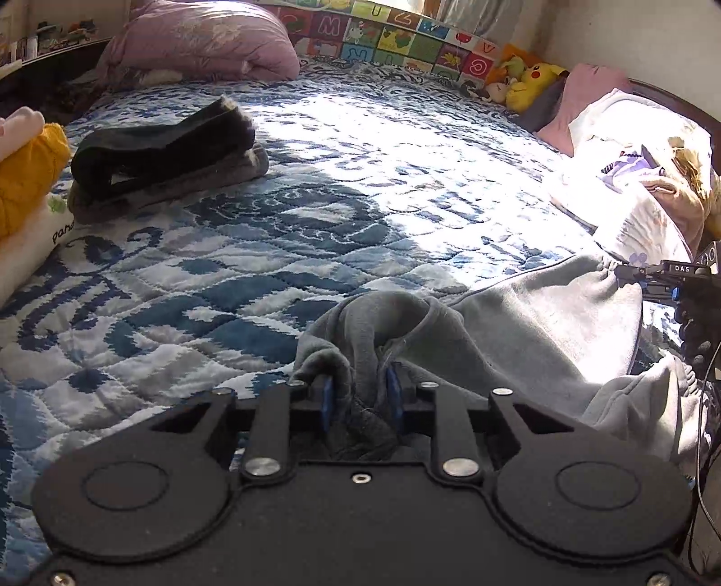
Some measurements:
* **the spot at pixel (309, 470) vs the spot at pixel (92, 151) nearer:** spot at pixel (309, 470)
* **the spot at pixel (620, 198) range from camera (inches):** 19
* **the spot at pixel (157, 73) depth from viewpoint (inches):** 30
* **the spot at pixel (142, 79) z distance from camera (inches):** 30
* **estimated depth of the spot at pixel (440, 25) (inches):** 51
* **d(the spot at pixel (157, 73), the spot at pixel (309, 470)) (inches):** 48
